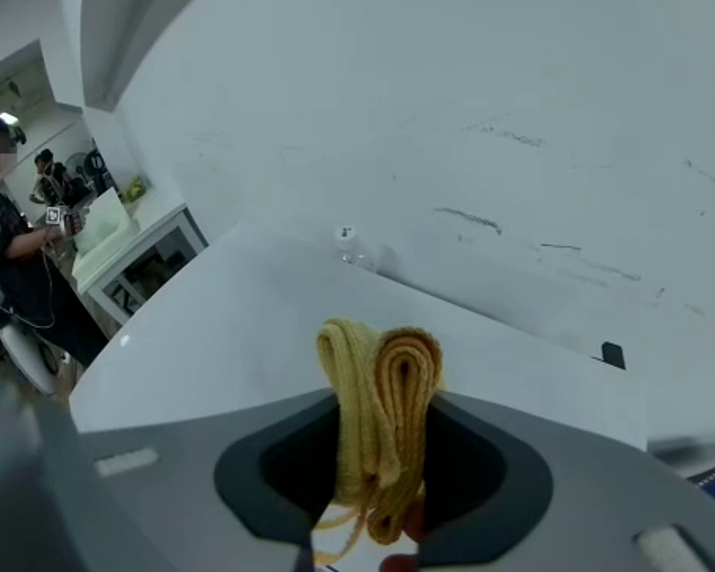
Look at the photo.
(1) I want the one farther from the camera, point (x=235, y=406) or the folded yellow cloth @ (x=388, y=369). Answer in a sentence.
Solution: Ranking point (x=235, y=406) and the folded yellow cloth @ (x=388, y=369) by depth, the farther comes out as point (x=235, y=406).
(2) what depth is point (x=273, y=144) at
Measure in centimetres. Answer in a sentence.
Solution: Point (x=273, y=144) has a depth from the camera of 35.2 centimetres.
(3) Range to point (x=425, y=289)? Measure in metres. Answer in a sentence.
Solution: The estimated depth of point (x=425, y=289) from the camera is 0.368 metres.
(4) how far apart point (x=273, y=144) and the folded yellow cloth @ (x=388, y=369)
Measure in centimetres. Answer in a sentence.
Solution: Going straight from point (x=273, y=144) to the folded yellow cloth @ (x=388, y=369) covers 40.6 centimetres.
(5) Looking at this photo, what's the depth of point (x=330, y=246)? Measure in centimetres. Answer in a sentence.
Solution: From where the picture was taken, point (x=330, y=246) is about 45.0 centimetres away.
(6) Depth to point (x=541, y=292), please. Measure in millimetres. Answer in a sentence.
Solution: Relative to the camera, point (x=541, y=292) sits at a depth of 240 millimetres.
